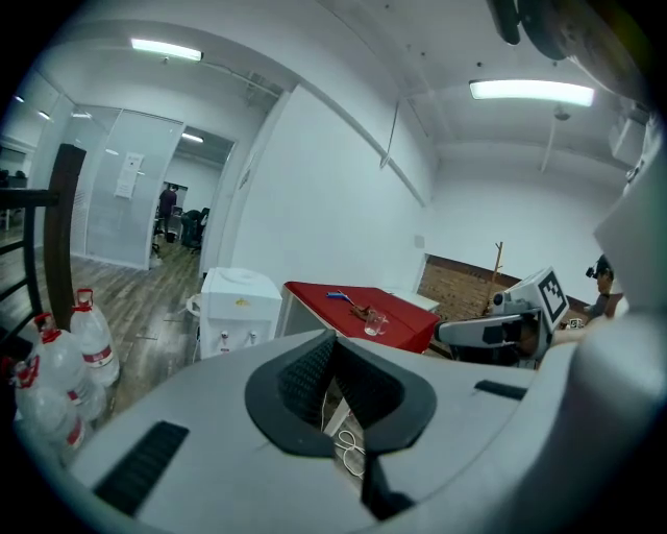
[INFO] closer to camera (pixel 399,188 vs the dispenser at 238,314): The dispenser at 238,314
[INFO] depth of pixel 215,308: 449 millimetres
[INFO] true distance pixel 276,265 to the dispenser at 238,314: 552 millimetres
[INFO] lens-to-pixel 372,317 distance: 713 millimetres
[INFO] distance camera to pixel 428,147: 1939 millimetres
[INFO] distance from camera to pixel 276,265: 1025 millimetres
